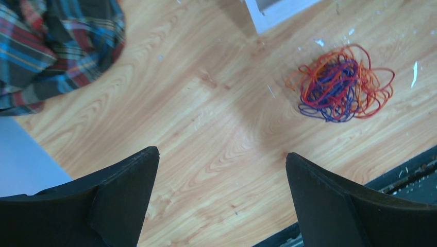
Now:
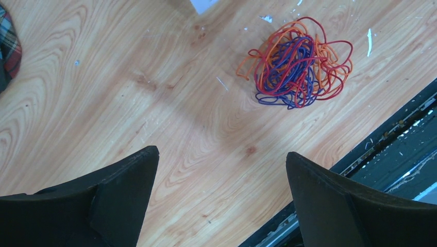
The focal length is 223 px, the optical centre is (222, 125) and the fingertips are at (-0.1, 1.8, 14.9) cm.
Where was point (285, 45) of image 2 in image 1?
[332, 66]
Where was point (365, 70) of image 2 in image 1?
[407, 99]
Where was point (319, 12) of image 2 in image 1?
[368, 42]
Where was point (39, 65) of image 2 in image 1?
[134, 55]
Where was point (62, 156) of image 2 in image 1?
[131, 129]
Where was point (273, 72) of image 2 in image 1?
[317, 87]
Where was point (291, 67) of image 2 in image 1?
[334, 84]
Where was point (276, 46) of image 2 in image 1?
[324, 66]
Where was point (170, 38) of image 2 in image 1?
[235, 48]
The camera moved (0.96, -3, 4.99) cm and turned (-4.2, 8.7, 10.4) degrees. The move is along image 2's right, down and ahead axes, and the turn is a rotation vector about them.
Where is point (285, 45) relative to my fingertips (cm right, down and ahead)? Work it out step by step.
In image 1: (332, 66)
Lens distortion: small
Corrected for the turn = (332, 66) rotated by (4.2, -8.7, -10.4) degrees = (282, 37)
Parallax in y = 37 - 45 = -8 px, too small to triangulate
Depth by eye ≈ 24.5 cm
Right of the camera = (x - centre x) * depth / focal length = (285 - 222) * 24.5 / 223 = 6.9 cm
Down from the camera = (y - centre y) * depth / focal length = (45 - 125) * 24.5 / 223 = -8.8 cm
Offset = (right, down, depth) - fingertips = (6.9, -8.8, 24.5) - (-0.1, 1.8, 14.9) = (7.0, -10.6, 9.6) cm
Would closing now pinch that exact spot? no
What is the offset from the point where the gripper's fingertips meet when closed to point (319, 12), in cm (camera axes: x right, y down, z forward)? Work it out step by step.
In image 1: (368, 42)
Lens distortion: small
Corrected for the turn = (368, 42) rotated by (4.2, -8.7, -10.4) degrees = (310, 9)
Parallax in x = 310 - 319 = -9 px, too small to triangulate
Depth by eye ≈ 26.6 cm
Right of the camera ≈ 11.7 cm
Down from the camera ≈ -13.7 cm
Offset = (right, down, depth) - fingertips = (11.7, -13.7, 26.6) - (-0.1, 1.8, 14.9) = (11.8, -15.5, 11.7) cm
Would closing now pinch that exact spot? no
